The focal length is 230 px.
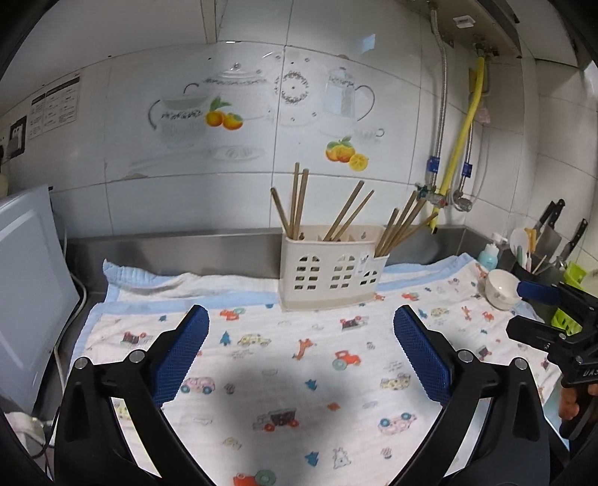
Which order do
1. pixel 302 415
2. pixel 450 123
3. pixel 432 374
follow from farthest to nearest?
pixel 450 123
pixel 302 415
pixel 432 374

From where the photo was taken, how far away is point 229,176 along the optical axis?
38.6cm

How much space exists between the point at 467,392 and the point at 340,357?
11.76 inches

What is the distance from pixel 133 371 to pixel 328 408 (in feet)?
0.854

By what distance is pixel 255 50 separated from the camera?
11.56 inches

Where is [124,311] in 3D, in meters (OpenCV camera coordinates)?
(-0.325, 0.128, 0.319)

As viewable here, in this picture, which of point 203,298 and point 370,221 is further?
point 370,221

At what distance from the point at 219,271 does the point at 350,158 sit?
34.3 cm

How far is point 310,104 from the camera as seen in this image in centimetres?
37.0

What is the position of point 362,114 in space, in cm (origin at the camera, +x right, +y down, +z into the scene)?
(12.4, -25.7, 40.5)

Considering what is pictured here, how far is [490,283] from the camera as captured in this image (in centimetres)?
43.0

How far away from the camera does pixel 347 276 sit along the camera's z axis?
1.284 ft

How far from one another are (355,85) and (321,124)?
0.116m

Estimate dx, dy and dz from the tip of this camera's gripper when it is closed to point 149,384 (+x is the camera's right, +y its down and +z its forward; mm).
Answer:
(-51, 14, -76)

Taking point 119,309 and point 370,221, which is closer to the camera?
point 119,309

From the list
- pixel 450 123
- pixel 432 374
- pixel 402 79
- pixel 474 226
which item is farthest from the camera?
pixel 474 226

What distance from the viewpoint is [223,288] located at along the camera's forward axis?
0.409 m

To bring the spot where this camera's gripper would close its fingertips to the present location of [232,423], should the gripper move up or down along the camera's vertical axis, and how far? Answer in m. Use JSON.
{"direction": "down", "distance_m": 0.178}

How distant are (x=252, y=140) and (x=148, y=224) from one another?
0.820 feet

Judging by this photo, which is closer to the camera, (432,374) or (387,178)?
(432,374)

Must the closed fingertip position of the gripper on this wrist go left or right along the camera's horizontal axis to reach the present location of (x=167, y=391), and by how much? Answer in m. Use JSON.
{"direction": "left", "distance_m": 0.048}

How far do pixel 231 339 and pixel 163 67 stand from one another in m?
0.471

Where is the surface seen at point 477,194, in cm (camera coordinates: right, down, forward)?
(56.5, -15.2, 56.9)

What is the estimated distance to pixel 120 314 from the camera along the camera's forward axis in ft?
1.021

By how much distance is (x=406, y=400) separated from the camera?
0.780ft

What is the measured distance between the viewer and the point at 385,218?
533mm

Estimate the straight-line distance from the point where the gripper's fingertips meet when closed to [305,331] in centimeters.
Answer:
25.5
